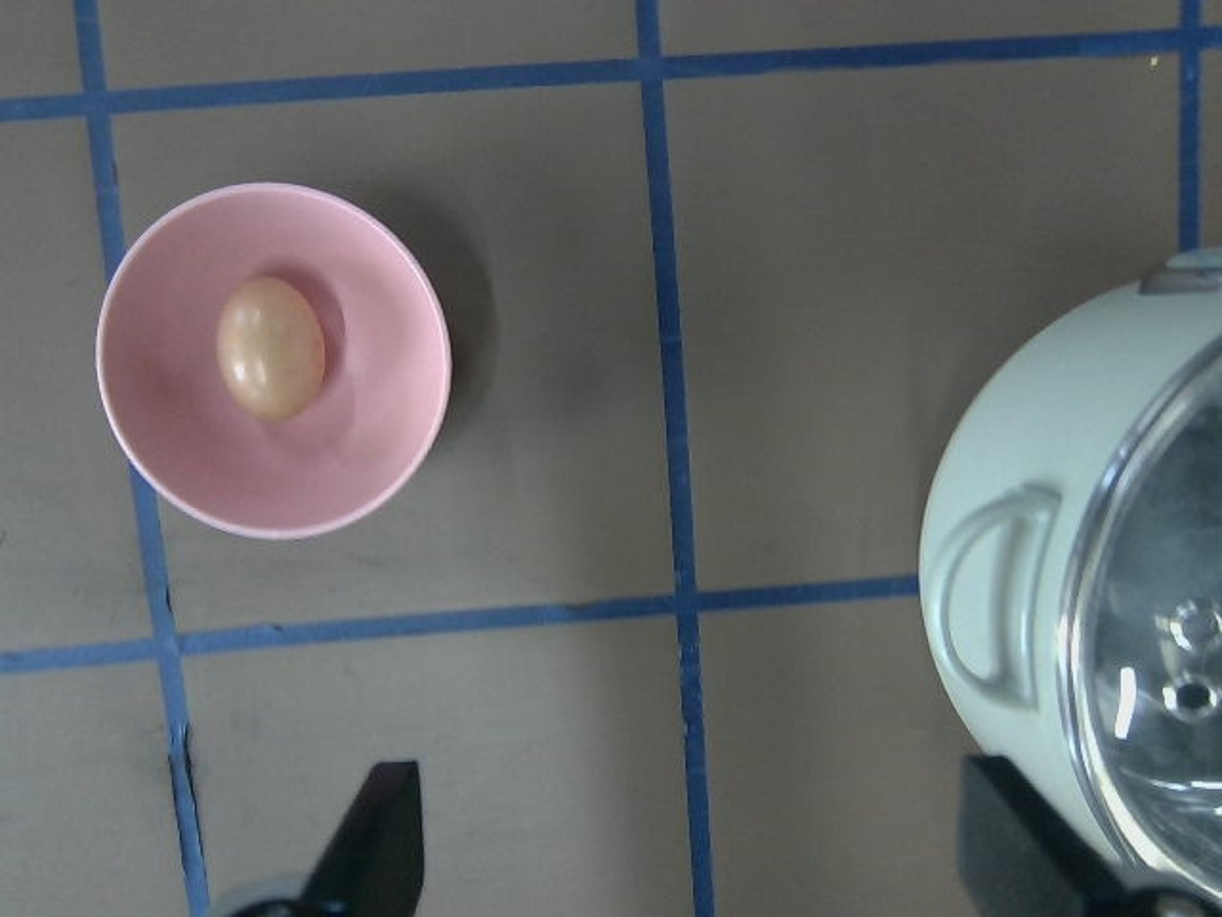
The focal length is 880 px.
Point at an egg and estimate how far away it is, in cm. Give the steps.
Position in the image: (270, 333)
Endpoints: (270, 277), (270, 421)
Size in the image = 421 - 277 = 144 px
Actual size ≈ 6.0 cm
Distance from the camera = focal length × actual size / size in the image = 880 × 6.0 / 144 = 36.7 cm
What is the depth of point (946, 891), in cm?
43.4
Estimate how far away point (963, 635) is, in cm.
33.4
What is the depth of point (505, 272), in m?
0.392
